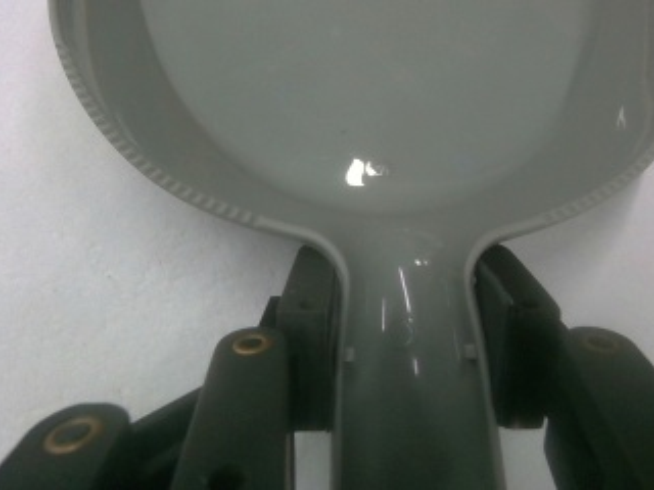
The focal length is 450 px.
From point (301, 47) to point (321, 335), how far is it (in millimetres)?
103

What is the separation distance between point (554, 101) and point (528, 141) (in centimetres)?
1.9

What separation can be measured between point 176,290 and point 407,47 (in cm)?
10.4

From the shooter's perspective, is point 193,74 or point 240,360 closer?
point 240,360

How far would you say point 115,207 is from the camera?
0.440 ft

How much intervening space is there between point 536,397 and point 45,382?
0.119m

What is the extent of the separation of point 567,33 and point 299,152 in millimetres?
100

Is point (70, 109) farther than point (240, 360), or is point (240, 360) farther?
point (70, 109)

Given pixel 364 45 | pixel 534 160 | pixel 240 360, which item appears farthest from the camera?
pixel 364 45

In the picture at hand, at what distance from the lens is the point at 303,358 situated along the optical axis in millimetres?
74

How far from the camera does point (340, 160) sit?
0.417 ft

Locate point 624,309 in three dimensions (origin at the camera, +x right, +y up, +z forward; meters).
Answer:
(0.087, -0.019, 0.123)

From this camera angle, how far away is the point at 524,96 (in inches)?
5.34

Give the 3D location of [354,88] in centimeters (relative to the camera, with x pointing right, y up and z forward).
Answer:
(0.9, 4.8, 13.6)

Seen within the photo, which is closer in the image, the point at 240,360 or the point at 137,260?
the point at 240,360

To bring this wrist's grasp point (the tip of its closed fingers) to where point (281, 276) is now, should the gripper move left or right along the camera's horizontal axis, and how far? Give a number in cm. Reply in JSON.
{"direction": "left", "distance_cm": 3.0}

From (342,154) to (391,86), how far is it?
0.099 ft

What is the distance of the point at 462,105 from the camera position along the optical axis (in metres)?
0.136

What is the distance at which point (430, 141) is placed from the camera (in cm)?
13.0

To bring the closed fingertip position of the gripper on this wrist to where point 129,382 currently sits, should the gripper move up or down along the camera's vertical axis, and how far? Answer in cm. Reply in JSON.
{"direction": "down", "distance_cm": 2.9}

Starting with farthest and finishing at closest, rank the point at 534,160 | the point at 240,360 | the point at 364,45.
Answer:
the point at 364,45 > the point at 534,160 > the point at 240,360

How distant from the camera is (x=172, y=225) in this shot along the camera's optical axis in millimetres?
132

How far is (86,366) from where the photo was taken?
121mm

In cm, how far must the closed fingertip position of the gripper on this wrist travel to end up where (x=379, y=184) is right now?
2.7

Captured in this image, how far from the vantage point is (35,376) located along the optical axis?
0.121 m

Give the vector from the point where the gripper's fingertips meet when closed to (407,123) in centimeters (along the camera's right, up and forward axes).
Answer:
(0.7, 4.4, 2.1)

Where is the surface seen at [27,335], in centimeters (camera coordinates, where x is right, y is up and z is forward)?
(-8.0, -2.4, 12.4)
